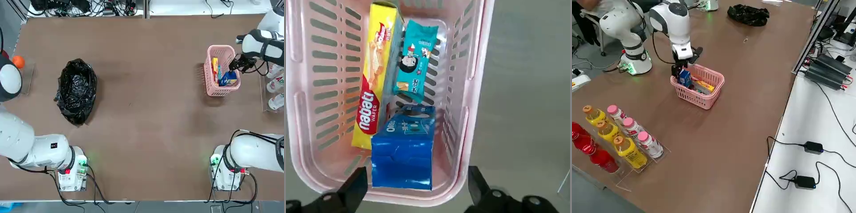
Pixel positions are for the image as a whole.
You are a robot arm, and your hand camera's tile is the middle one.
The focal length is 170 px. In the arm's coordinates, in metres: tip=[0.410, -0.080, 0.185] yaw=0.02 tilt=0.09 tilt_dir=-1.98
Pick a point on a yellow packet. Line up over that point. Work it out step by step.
Yellow packet: at (375, 80)
Going straight down, the gripper lands at: (419, 163)
Offset right in the picture ≈ -0.065 m
Offset up in the picture ≈ 0.075 m
Picture right, in the arm's axes = (cos(yaw), sin(yaw)) = (cos(0.02), sin(0.02)) = (1.000, 0.020)
Picture up, in the arm's axes = (-sin(yaw), cos(yaw)) = (-0.020, 1.000)
Move = offset right × picture right + offset up × picture up = -0.065 × (1.000, 0.020) + 0.075 × (-0.020, 1.000) = (-0.067, 0.074) m
Goal = tip + move = (0.410, -0.080) + (-0.067, 0.074) = (0.343, -0.006) m
Length of the move = √((-0.067)² + 0.074²) = 0.100 m
Lined up before the move (within 0.02 m)? 0.100 ≥ 0.02, so no
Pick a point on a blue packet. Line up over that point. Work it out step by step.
Blue packet: at (403, 153)
Going straight down, the gripper lands at: (419, 163)
Offset right in the picture ≈ -0.015 m
Offset up in the picture ≈ 0.010 m
Picture right, in the arm's axes = (cos(yaw), sin(yaw)) = (cos(0.02), sin(0.02)) = (1.000, 0.020)
Picture up, in the arm's axes = (-sin(yaw), cos(yaw)) = (-0.020, 1.000)
Move = offset right × picture right + offset up × picture up = -0.015 × (1.000, 0.020) + 0.010 × (-0.020, 1.000) = (-0.015, 0.010) m
Goal = tip + move = (0.410, -0.080) + (-0.015, 0.010) = (0.395, -0.070) m
Length of the move = √((-0.015)² + 0.010²) = 0.018 m
Lined up before the move (within 0.02 m)? 0.018 < 0.02, so yes
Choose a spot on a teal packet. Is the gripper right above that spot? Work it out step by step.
Teal packet: at (415, 60)
Going straight down, the gripper lands at: (419, 163)
Offset right in the picture ≈ -0.018 m
Offset up in the picture ≈ 0.104 m
Picture right, in the arm's axes = (cos(yaw), sin(yaw)) = (cos(0.02), sin(0.02)) = (1.000, 0.020)
Picture up, in the arm's axes = (-sin(yaw), cos(yaw)) = (-0.020, 1.000)
Move = offset right × picture right + offset up × picture up = -0.018 × (1.000, 0.020) + 0.104 × (-0.020, 1.000) = (-0.020, 0.104) m
Goal = tip + move = (0.410, -0.080) + (-0.020, 0.104) = (0.390, 0.024) m
Length of the move = √((-0.020)² + 0.104²) = 0.106 m
Lined up (within 0.02 m)? 0.106 ≥ 0.02, so no
